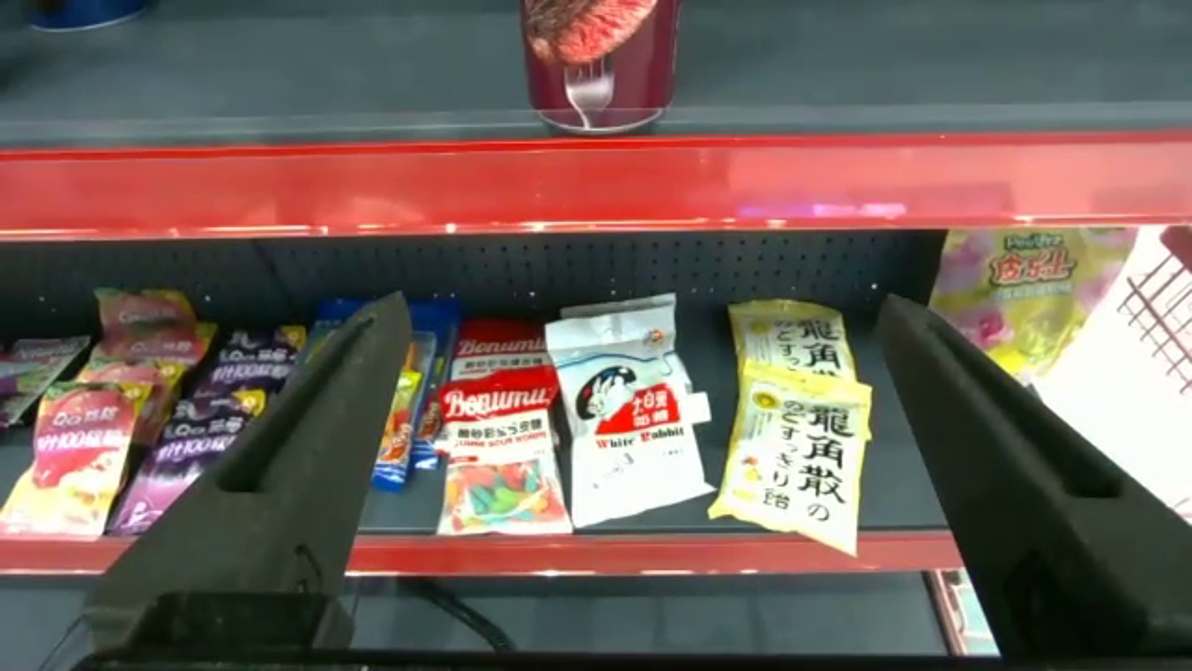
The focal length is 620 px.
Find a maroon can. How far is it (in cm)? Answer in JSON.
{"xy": [602, 43], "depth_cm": 23.3}
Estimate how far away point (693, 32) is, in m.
0.326
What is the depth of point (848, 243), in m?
0.691
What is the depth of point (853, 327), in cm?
73.6
